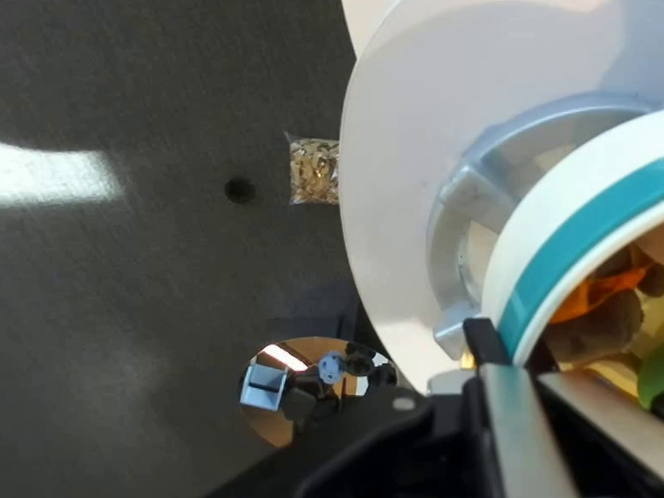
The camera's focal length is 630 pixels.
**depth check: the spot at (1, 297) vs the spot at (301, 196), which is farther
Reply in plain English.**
The spot at (1, 297) is more distant.

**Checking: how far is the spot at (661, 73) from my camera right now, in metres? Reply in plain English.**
0.22 meters.

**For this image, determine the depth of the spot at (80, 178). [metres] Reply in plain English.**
1.76 meters.

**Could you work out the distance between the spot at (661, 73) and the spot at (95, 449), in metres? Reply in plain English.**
Around 2.59 meters.

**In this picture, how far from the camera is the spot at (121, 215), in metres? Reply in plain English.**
1.81 meters from the camera.

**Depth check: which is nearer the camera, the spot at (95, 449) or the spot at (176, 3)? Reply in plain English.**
The closer one is the spot at (176, 3).

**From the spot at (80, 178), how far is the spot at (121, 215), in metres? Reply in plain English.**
My estimate is 0.14 meters.

